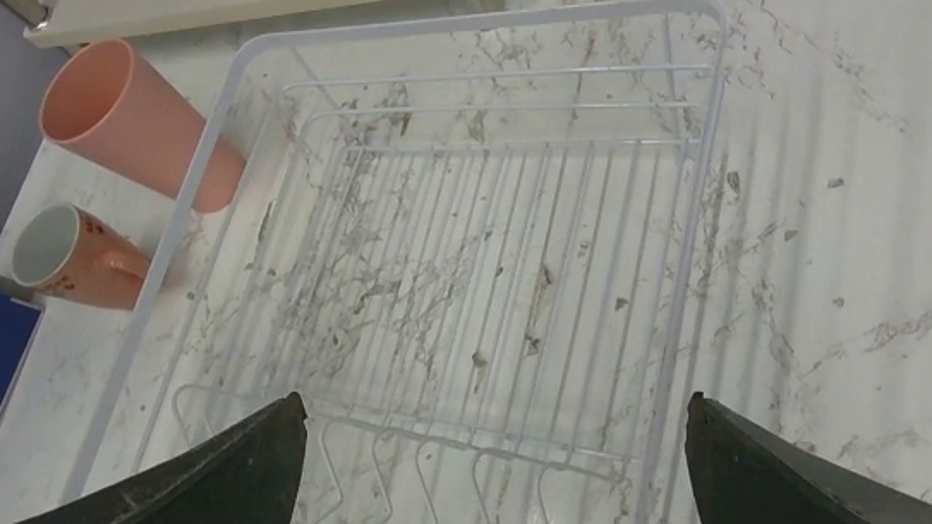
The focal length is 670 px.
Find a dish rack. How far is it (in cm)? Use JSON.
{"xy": [445, 256], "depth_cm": 46.0}
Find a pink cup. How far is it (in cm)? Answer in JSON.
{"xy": [145, 127], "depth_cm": 46.3}
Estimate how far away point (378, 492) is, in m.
0.419
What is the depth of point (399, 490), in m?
0.414
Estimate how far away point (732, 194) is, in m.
0.399
